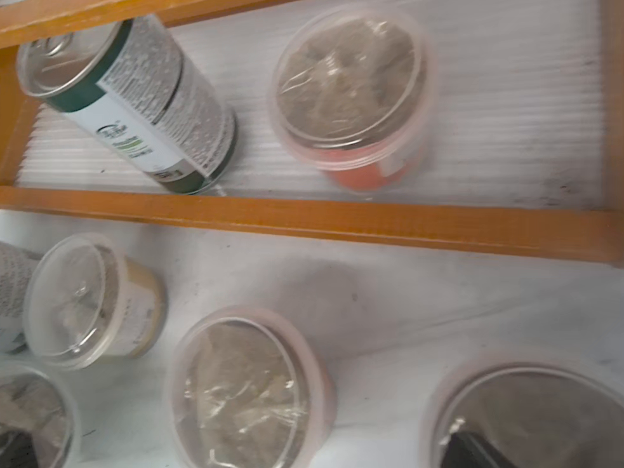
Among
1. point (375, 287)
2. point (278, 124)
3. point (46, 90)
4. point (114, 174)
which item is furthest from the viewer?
point (114, 174)

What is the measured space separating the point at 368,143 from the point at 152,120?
12.6cm

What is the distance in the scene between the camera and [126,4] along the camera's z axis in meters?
0.142

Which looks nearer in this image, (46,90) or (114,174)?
(46,90)

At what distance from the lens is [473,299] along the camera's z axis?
0.265 m

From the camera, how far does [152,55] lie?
8.81 inches

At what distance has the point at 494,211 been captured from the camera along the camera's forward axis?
261mm

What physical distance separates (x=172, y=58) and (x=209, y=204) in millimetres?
98

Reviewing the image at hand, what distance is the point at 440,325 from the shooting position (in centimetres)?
26.2

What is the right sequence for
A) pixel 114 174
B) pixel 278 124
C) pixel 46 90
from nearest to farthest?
pixel 46 90, pixel 278 124, pixel 114 174

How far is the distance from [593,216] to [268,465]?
0.676 ft

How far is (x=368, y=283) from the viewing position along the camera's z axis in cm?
27.6

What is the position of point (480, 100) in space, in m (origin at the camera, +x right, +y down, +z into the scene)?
(0.112, -0.086, 0.313)

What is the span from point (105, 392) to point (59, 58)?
0.200 m

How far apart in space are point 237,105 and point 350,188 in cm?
12.5

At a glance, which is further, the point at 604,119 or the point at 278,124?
the point at 604,119

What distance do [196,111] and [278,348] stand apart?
0.491 feet

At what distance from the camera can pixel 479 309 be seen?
26.2cm

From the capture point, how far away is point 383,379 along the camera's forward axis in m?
0.256

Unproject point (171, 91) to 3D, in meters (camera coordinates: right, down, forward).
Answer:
(-0.086, -0.080, 0.242)

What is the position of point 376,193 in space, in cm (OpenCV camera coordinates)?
(4.0, -2.5, 29.4)

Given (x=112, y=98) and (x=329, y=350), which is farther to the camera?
(x=329, y=350)

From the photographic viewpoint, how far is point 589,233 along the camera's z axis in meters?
0.250
